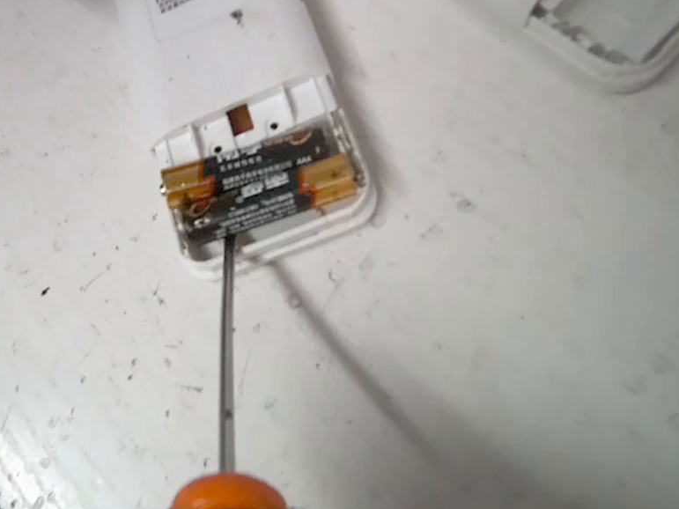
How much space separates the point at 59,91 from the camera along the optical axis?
0.175 m

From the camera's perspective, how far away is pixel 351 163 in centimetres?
14.8

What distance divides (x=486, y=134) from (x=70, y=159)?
0.390 feet

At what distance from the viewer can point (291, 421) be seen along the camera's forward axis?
14.6 cm

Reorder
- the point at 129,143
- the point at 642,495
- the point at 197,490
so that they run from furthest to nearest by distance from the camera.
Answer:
1. the point at 129,143
2. the point at 642,495
3. the point at 197,490

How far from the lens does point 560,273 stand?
149mm

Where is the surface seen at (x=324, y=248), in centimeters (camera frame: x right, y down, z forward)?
(-0.5, -0.2, 15.6)

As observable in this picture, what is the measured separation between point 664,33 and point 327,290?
0.317ft

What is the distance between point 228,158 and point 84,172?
0.051 meters

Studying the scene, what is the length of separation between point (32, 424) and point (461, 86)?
142 millimetres

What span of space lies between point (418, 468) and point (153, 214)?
0.091 metres

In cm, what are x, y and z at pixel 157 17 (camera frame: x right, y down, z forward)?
(-5.2, -6.4, 15.9)

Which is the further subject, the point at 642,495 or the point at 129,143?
the point at 129,143

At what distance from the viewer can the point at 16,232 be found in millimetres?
165

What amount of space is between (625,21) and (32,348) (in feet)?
0.560

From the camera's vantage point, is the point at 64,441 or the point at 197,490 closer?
the point at 197,490

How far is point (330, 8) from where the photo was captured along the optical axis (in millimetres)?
173

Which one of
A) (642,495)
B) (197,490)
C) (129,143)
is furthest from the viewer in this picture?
(129,143)

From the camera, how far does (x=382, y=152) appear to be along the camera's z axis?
0.526 ft

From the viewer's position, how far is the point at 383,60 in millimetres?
167

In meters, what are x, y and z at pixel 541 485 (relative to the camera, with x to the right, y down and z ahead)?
(0.041, 0.045, 0.140)

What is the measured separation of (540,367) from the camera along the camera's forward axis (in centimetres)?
14.5

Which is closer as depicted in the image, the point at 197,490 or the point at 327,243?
the point at 197,490
